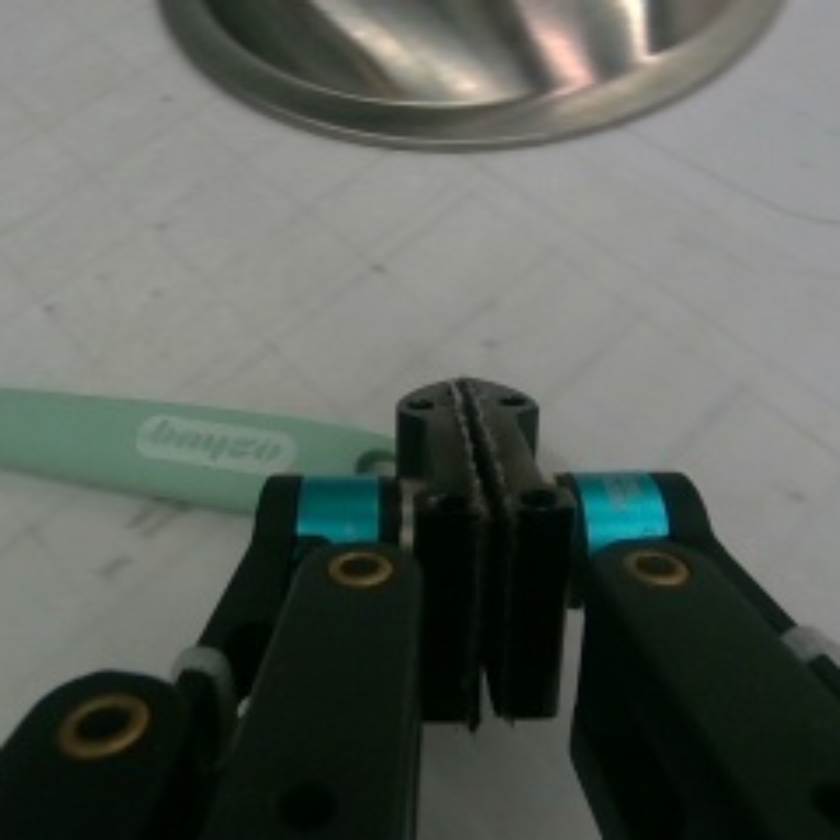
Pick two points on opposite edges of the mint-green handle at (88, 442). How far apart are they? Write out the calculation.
Actual size ~ 1.4 cm
Edge pixels: (84, 481), (94, 397)
Size in pixels = sqrt((94 - 84)**2 + (481 - 397)**2) = 85 px
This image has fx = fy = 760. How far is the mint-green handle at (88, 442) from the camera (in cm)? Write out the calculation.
Distance = focal length * actual size / size in pixels = 760 * 1.4 / 85 = 12.5 cm
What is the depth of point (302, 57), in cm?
15.6
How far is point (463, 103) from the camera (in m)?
0.15
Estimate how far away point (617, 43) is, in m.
0.15
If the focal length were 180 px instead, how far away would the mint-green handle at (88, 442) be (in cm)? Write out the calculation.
Distance = focal length * actual size / size in pixels = 180 * 1.4 / 85 = 3.0 cm
